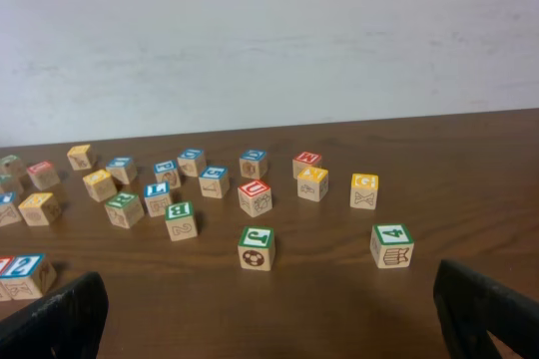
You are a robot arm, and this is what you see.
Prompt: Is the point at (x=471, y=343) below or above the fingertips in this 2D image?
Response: below

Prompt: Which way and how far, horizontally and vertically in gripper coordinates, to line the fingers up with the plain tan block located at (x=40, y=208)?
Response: left by 275 millimetres, down by 128 millimetres

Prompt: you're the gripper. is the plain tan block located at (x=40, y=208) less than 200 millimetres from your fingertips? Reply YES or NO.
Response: NO

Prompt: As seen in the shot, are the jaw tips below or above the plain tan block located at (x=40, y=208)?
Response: below

